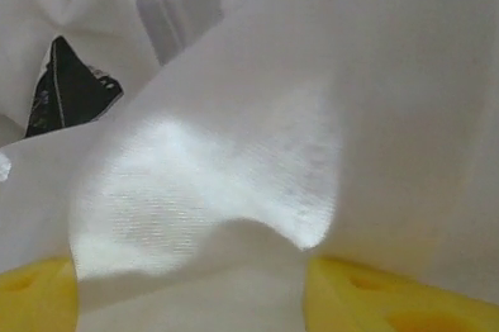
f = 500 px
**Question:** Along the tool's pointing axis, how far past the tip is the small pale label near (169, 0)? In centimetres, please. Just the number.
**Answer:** 17.8

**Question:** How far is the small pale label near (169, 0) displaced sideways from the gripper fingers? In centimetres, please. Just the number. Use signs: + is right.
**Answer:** -0.9

